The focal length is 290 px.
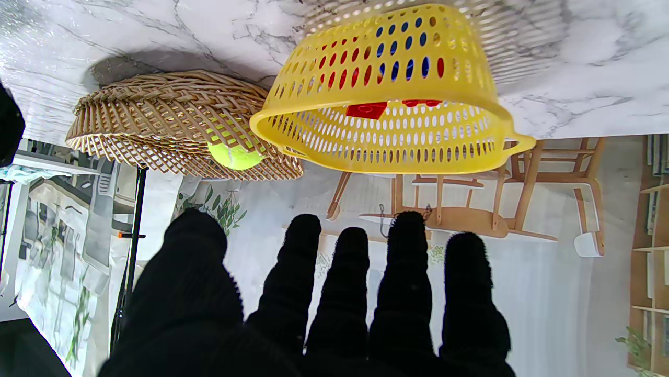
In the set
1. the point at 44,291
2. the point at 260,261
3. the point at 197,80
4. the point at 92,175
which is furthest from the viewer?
the point at 44,291

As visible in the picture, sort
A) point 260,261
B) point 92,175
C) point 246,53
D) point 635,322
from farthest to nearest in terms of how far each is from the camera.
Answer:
point 92,175 → point 260,261 → point 635,322 → point 246,53

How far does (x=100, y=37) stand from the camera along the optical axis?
0.23 m

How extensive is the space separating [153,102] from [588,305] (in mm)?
795

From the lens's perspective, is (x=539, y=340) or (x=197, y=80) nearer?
(x=197, y=80)

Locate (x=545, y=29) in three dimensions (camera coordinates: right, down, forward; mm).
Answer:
(129, -101, 167)

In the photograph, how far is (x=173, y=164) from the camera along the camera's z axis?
48.3 cm

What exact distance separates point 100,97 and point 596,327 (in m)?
0.87

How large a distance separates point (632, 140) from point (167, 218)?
1.38 metres

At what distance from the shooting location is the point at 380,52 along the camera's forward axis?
0.473 feet

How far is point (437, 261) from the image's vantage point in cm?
66.1

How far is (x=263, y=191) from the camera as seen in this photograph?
2.917 ft

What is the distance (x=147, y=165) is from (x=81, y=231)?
184.1cm

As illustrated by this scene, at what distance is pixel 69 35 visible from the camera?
23.1 cm

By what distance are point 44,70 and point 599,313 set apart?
950mm

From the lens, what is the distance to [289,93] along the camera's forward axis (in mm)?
164

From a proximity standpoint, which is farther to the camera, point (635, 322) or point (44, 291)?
point (44, 291)

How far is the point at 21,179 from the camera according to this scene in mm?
1650

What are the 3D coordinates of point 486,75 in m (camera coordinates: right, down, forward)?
(0.078, -0.061, 0.139)

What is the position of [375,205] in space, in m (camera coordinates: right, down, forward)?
(0.120, 0.013, 0.729)

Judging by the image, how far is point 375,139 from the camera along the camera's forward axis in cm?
28.9

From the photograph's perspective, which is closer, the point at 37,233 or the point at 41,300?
the point at 41,300

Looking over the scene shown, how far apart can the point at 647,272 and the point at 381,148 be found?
64.3cm
